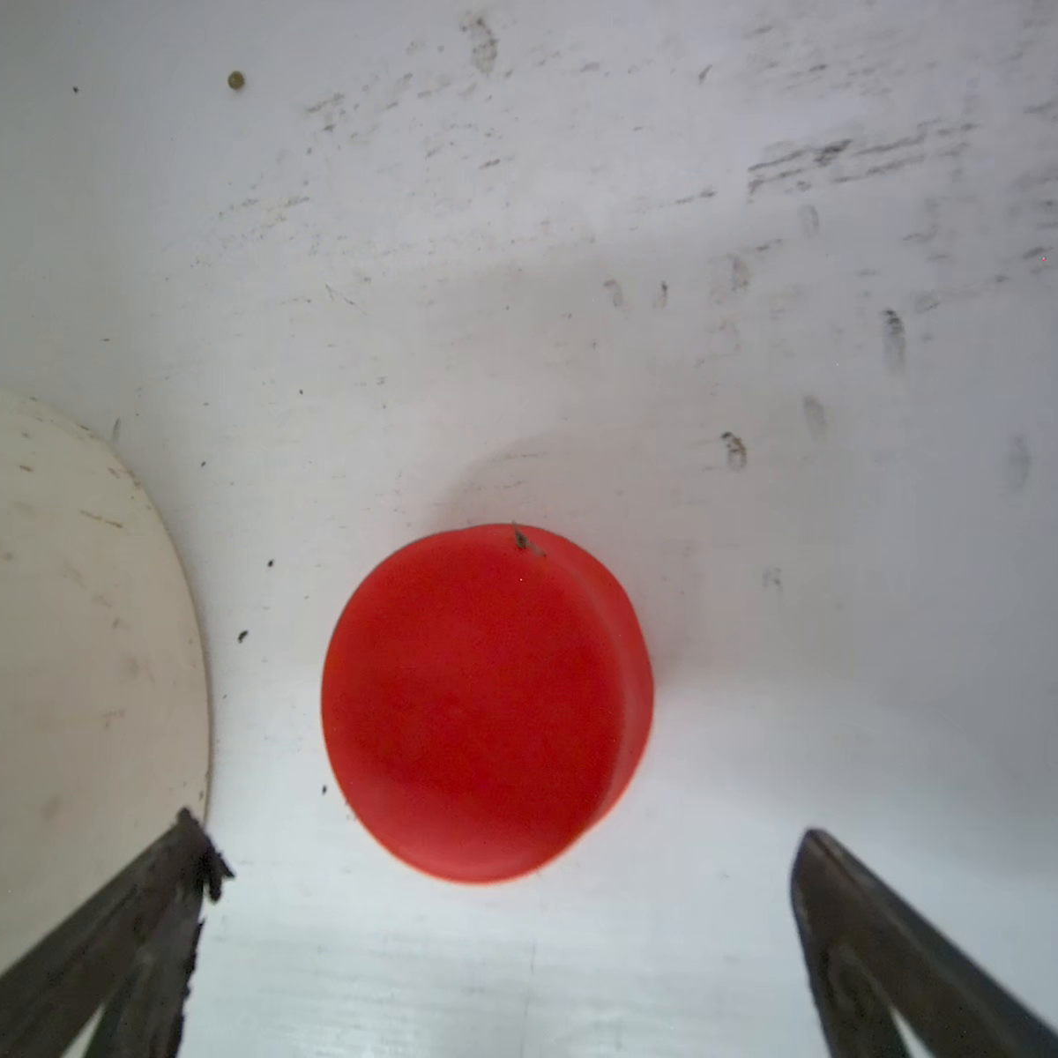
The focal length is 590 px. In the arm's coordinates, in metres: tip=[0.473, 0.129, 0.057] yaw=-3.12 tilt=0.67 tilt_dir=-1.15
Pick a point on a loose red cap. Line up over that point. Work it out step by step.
Loose red cap: at (484, 699)
Where the gripper would land: (524, 828)
Gap right in the picture ≈ -0.008 m
Gap up in the picture ≈ 0.022 m
Picture right, in the arm's axes = (cos(yaw), sin(yaw)) = (cos(-3.12), sin(-3.12)) = (-1.000, -0.022)
Picture up, in the arm's axes = (-sin(yaw), cos(yaw)) = (0.022, -1.000)
Move = gap right · picture right + gap up · picture up = -0.008 · (-1.000, -0.022) + 0.022 · (0.022, -1.000) = (0.008, -0.022) m
New position = tip + move = (0.473, 0.129) + (0.008, -0.022) = (0.481, 0.107) m
Length of the move = √(0.008² + (-0.022)²) = 0.023 m
Already lined up (within 0.02 m)? 0.023 ≥ 0.02, so no
